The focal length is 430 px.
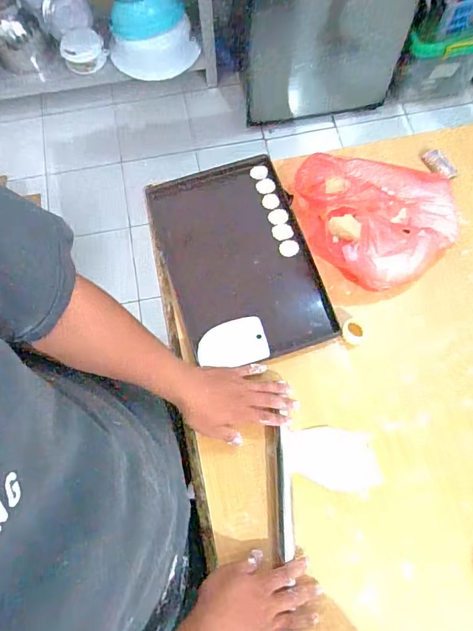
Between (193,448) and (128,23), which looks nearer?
(193,448)

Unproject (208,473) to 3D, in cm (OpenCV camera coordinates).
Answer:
(-4.2, 24.1, 65.1)

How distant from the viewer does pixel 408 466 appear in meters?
0.654

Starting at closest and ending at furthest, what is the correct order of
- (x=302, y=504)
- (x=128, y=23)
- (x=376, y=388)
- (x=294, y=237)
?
(x=302, y=504)
(x=376, y=388)
(x=294, y=237)
(x=128, y=23)

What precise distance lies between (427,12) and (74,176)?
151.8 centimetres

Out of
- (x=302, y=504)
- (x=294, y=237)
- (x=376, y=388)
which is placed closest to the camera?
(x=302, y=504)

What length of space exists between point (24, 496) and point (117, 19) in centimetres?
192.9

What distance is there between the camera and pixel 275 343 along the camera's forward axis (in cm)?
70.0

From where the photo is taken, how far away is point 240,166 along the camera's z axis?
813 millimetres

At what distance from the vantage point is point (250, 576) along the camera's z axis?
1.839 feet

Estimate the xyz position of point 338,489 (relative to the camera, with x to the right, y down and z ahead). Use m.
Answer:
(0.153, 0.260, 0.637)

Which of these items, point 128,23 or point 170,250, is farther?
point 128,23

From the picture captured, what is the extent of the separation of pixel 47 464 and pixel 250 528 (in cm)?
44.4

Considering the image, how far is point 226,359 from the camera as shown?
26.97 inches

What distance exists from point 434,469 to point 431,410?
89mm

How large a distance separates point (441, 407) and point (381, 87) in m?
1.594

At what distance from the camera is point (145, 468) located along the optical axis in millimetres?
388

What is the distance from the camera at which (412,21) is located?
64.61 inches

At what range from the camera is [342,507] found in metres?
0.629

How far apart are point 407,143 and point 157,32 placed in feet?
4.313

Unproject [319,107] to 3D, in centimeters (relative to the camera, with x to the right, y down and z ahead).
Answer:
(36.0, -90.7, 185.2)

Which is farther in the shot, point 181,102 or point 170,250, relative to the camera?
point 181,102

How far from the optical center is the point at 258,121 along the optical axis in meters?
1.884
